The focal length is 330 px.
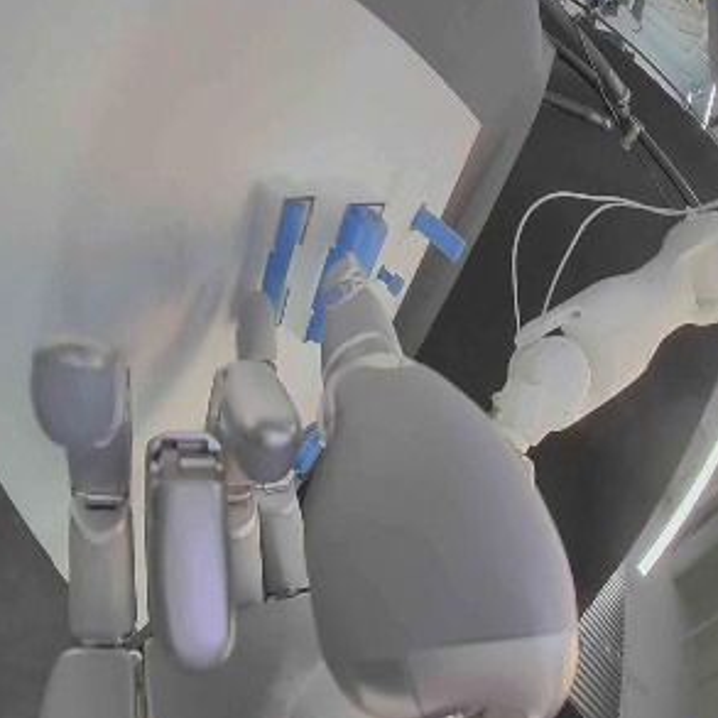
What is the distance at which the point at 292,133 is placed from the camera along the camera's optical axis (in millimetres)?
117

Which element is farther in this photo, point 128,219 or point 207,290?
point 207,290

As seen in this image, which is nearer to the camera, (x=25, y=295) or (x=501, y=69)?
(x=25, y=295)

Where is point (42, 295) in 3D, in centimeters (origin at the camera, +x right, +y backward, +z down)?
(-8.3, -6.2, -1.6)

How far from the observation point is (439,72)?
0.185 meters

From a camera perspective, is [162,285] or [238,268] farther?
[238,268]

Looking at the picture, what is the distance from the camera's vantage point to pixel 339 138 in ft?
0.464

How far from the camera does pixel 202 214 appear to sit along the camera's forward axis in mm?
100

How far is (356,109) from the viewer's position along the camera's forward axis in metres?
0.141

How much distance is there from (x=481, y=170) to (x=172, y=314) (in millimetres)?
427

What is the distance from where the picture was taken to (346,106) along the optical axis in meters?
0.134

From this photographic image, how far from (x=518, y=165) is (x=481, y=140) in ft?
1.307

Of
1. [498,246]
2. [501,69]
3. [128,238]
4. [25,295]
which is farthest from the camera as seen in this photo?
[498,246]

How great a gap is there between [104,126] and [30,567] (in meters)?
0.155

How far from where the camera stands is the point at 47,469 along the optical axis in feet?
0.273

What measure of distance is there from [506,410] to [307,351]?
255 millimetres

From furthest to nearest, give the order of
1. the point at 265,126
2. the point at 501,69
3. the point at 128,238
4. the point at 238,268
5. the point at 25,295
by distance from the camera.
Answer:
the point at 501,69 > the point at 238,268 > the point at 265,126 > the point at 128,238 > the point at 25,295

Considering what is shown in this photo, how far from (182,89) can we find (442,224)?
0.211 meters

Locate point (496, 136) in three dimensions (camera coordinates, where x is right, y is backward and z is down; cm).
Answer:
(18.3, -38.7, -23.4)

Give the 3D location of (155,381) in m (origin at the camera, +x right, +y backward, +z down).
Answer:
(-0.082, -0.117, 0.006)

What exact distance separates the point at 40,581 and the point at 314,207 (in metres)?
0.199

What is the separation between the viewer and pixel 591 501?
37.95 inches

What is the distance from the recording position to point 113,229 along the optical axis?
0.074 metres
